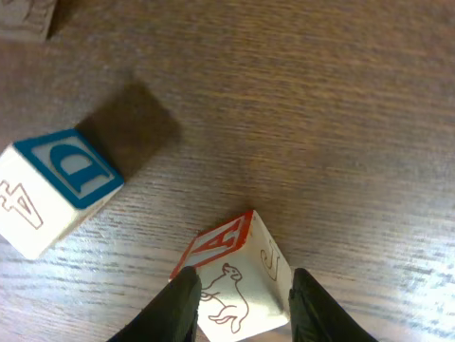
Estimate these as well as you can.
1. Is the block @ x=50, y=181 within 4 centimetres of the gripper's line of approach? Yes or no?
No
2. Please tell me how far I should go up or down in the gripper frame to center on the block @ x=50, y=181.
Up: 2.8 centimetres
